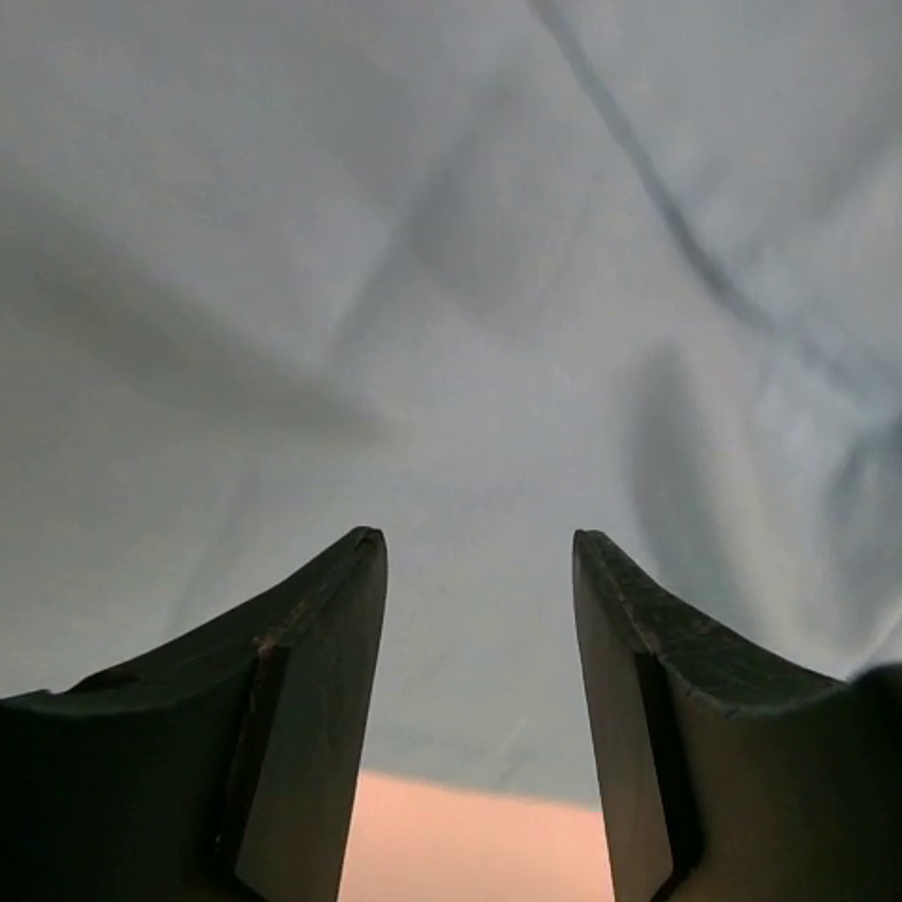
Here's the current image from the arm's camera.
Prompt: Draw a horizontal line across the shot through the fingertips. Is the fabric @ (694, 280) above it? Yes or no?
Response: yes

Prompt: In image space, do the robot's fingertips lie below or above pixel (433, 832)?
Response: above

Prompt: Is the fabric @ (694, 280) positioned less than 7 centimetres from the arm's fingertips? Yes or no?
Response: no

